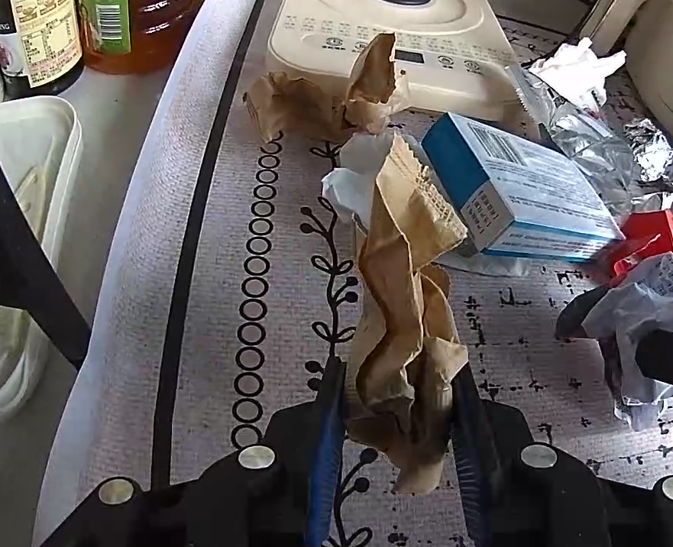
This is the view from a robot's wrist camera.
Operator: Which of the two, the point at 228,206 or the crumpled brown paper bag seen at 406,298, is further from the camera?
Robot: point at 228,206
Operator: Can you see whether the point at 274,241 or the point at 503,457 is farther from the camera?
Robot: point at 274,241
Operator: Identify the one closer to the camera: the point at 435,522 or the point at 328,451.
Robot: point at 328,451
Operator: Which of these two is further from the camera: the point at 183,303, the point at 645,348?
Robot: point at 183,303
